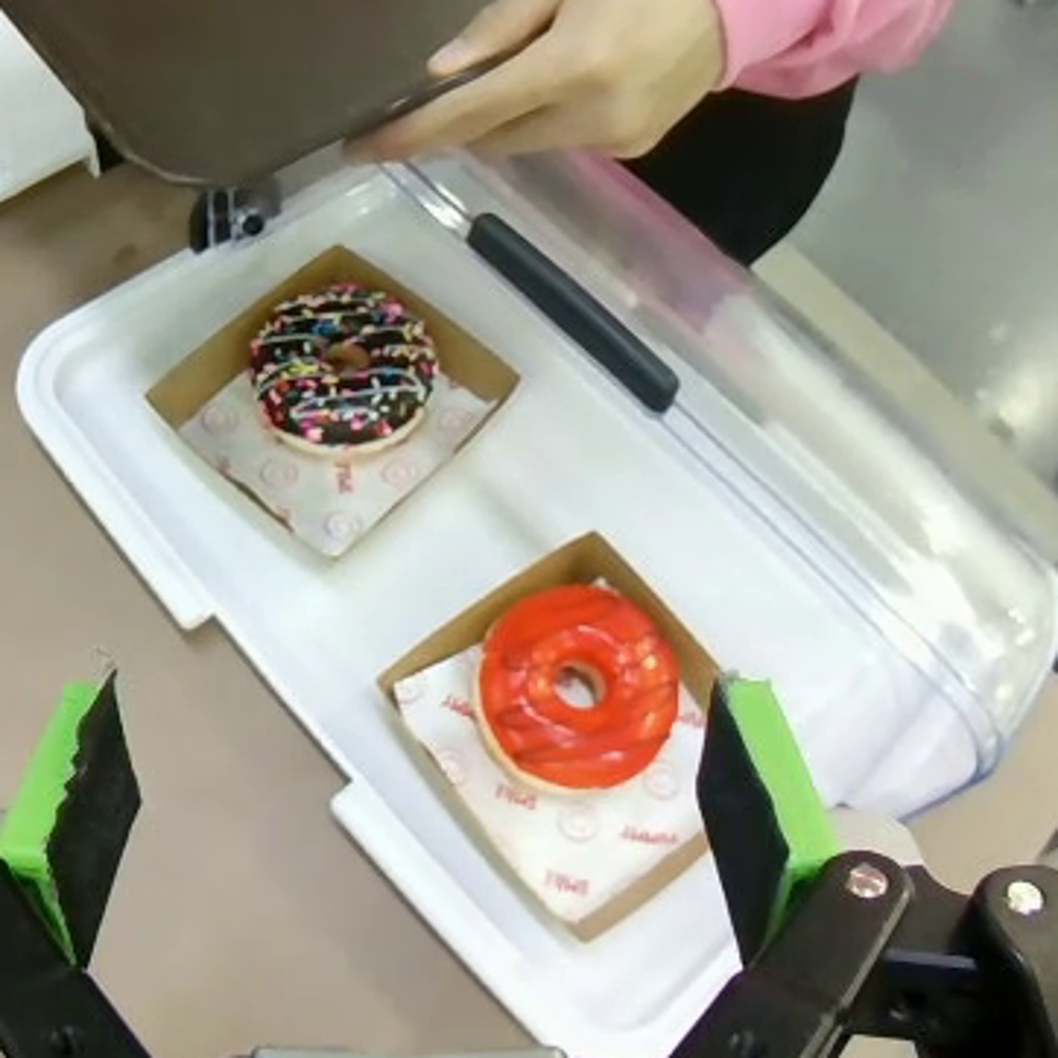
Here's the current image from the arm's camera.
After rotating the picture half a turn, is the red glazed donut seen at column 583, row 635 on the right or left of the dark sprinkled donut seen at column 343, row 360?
left
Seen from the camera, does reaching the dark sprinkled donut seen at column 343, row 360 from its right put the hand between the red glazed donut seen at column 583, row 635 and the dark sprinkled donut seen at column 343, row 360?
yes
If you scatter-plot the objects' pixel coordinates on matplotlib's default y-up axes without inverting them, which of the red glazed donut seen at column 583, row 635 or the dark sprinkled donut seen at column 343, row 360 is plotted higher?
the red glazed donut
